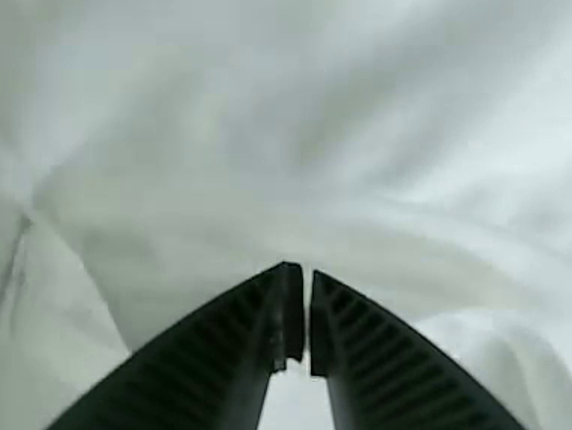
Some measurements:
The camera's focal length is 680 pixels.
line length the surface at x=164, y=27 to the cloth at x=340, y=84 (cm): 4
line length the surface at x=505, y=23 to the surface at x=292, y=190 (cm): 6
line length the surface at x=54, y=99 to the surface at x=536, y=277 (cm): 11
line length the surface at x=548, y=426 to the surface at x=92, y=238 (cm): 12
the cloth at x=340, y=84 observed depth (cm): 14
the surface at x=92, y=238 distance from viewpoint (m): 0.16
